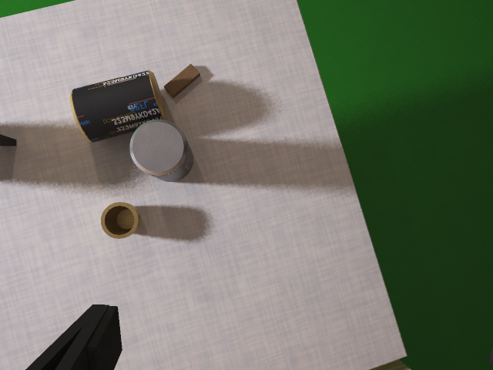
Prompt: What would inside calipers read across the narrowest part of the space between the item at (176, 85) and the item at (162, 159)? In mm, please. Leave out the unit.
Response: 60

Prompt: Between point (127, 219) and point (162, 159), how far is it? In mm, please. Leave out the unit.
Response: 154

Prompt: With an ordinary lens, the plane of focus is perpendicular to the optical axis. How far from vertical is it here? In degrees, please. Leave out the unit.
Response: 84

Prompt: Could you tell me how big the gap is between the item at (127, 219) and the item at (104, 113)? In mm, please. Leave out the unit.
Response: 89

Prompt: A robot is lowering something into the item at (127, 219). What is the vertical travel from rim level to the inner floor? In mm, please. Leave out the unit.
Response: 42

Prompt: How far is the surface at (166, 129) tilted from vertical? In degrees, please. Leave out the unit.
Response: 89

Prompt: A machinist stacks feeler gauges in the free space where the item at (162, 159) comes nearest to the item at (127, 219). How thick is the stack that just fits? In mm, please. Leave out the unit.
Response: 49

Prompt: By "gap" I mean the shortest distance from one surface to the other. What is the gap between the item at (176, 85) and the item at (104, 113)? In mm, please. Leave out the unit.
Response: 7

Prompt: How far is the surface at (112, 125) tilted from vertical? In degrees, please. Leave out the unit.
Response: 39

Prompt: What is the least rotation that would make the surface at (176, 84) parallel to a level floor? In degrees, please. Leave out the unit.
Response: 0

